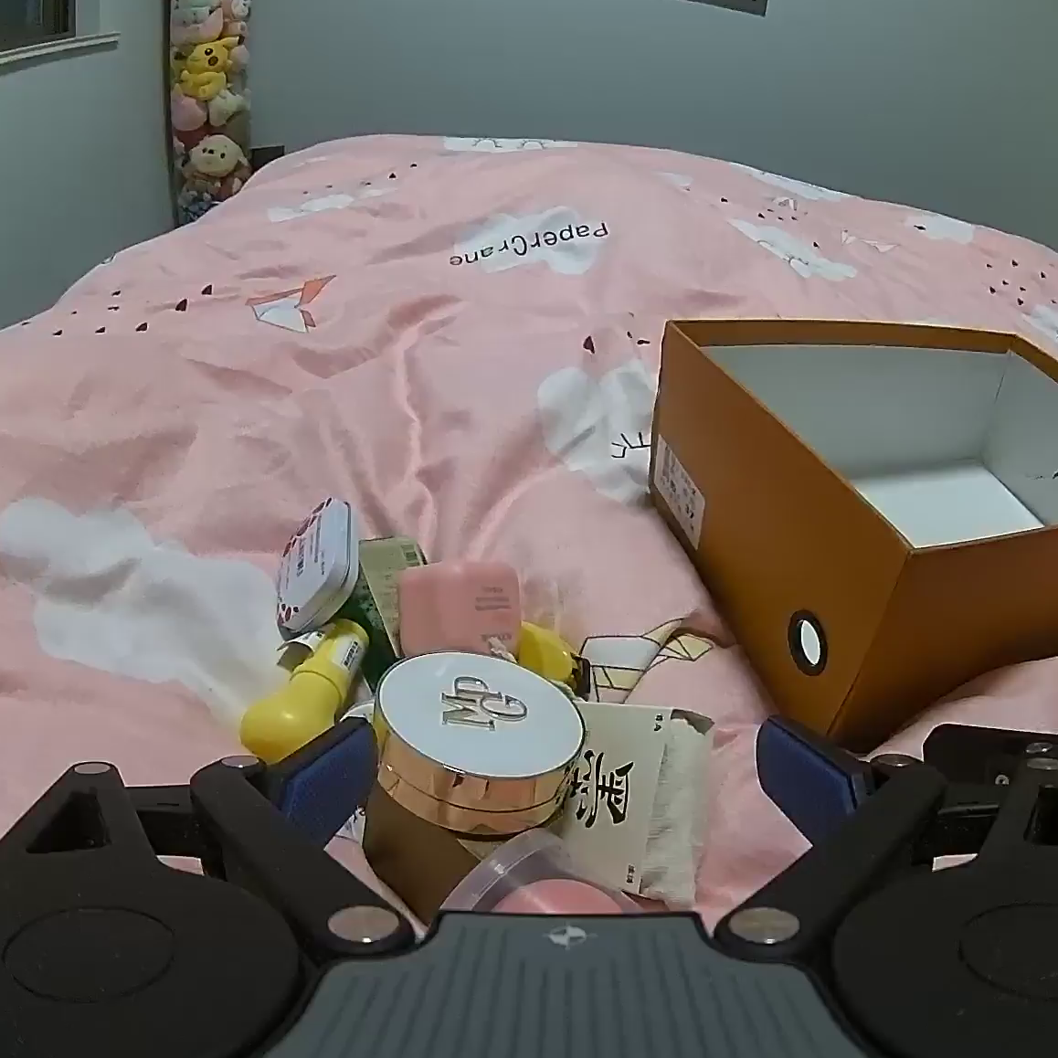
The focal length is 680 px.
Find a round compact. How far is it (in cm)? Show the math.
Location: (479, 743)
Opposite edges: (374, 714), (571, 774)
Apparent size = √((571 - 374)² + (774 - 714)²) = 206 px
Physical size ≈ 6.9 cm
Distance from the camera = focal length × physical size / apparent size = 680 × 6.9 / 206 = 22.8 cm
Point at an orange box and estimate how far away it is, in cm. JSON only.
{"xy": [894, 553], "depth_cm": 20.7}
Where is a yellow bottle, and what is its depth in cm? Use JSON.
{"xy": [276, 726], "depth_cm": 24.0}
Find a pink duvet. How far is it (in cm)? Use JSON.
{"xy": [423, 331], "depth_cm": 49.4}
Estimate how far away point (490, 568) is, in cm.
29.3
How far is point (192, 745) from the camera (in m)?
0.21
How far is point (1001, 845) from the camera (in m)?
0.07
